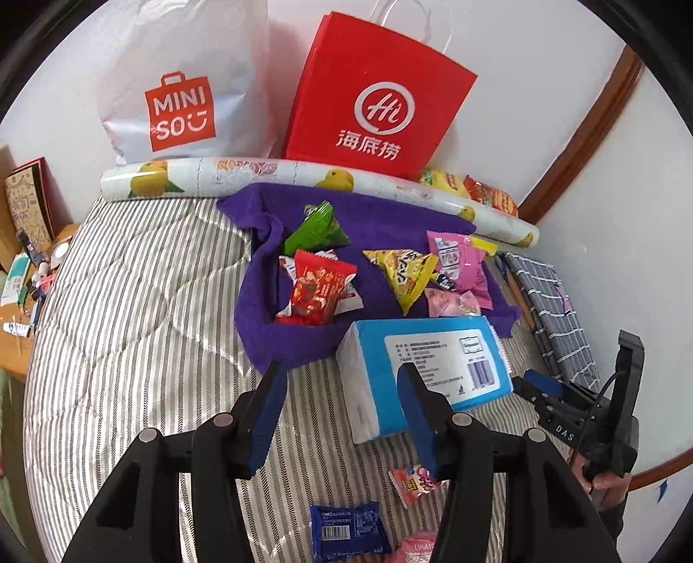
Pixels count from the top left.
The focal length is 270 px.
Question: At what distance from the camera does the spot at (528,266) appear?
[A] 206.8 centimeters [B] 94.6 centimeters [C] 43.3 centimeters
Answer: [C]

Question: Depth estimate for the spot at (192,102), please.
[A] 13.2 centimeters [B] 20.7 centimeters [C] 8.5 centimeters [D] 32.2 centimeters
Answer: [B]

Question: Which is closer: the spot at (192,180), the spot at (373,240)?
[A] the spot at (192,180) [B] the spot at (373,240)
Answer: [A]

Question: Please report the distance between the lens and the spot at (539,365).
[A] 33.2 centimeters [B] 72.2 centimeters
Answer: [A]

